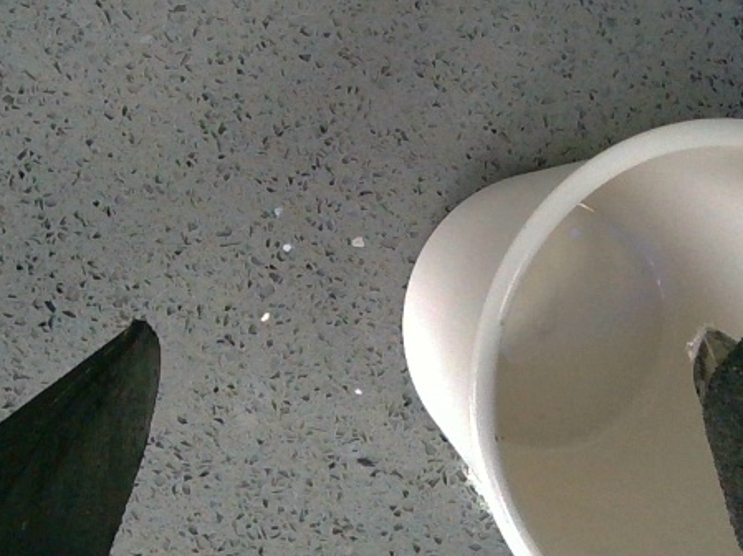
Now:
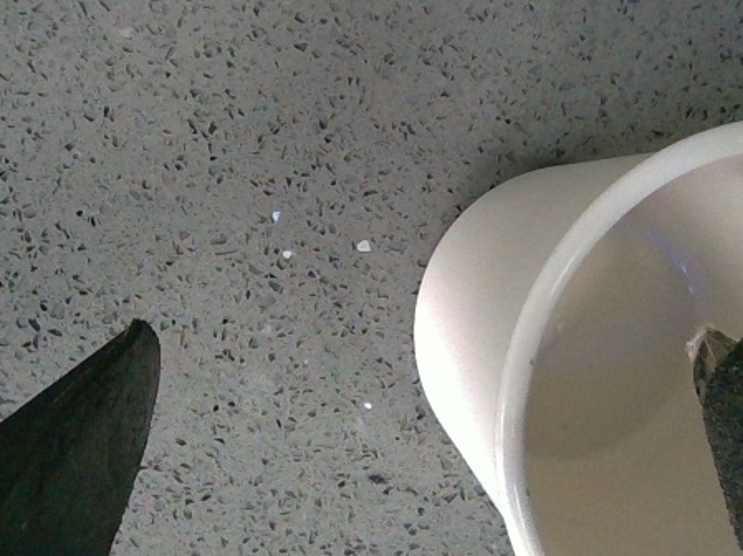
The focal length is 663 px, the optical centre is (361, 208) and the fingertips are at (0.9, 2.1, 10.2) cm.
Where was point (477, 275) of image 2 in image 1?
[458, 269]
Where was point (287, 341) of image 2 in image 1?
[284, 329]
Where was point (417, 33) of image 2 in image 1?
[412, 48]
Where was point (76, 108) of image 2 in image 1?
[98, 107]
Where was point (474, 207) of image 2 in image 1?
[459, 208]
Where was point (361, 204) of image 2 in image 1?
[357, 203]
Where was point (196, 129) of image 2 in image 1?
[206, 130]
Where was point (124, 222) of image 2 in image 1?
[138, 213]
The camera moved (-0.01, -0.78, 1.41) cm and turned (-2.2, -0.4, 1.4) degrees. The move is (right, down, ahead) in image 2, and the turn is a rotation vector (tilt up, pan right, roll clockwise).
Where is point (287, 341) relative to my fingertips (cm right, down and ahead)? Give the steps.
Match in image 1: (284, 329)
Lens distortion: small
With the camera's turn undone = (284, 329) rotated by (2.2, 0.4, -1.4) degrees = (292, 305)
Parallax in y = 305 - 341 = -36 px
Pixels from centre = 305 - 208 = 97 px
Depth = (focal length * move down - pixels from centre * move ahead) / parallax = (663 * (-0.78) - 97 * 1.41) / (-36) = (-517.14 - 136.77) / (-36) = -653.91 / (-36) = 18.2 cm
Right of the camera = (x - centre x) * depth / focal length = (287 - 361) * 18.2 / 663 = -2.0 cm
Down from the camera = (y - centre y) * depth / focal length = (341 - 208) * 18.2 / 663 = 3.7 cm
Offset = (right, down, depth) - fingertips = (-2.0, 3.7, 18.2) - (0.9, 2.1, 10.2) = (-2.9, 1.6, 8.0) cm
Between the fingers? no
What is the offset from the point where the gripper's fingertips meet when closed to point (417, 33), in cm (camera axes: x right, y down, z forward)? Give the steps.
Match in image 1: (412, 48)
Lens distortion: small
With the camera's turn undone = (412, 48) rotated by (2.2, 0.4, -1.4) degrees = (413, 19)
Parallax in y = 19 - 33 = -14 px
Pixels from centre = 19 - 208 = -189 px
Depth = (focal length * move down - pixels from centre * move ahead) / parallax = (663 * (-0.78) - (-189) * 1.41) / (-14) = (-517.14 - (-266.49)) / (-14) = -250.65 / (-14) = 17.9 cm
Right of the camera = (x - centre x) * depth / focal length = (417 - 361) * 17.9 / 663 = 1.5 cm
Down from the camera = (y - centre y) * depth / focal length = (33 - 208) * 17.9 / 663 = -4.7 cm
Offset = (right, down, depth) - fingertips = (1.5, -4.7, 17.9) - (0.9, 2.1, 10.2) = (0.6, -6.8, 7.7) cm
Between the fingers? no
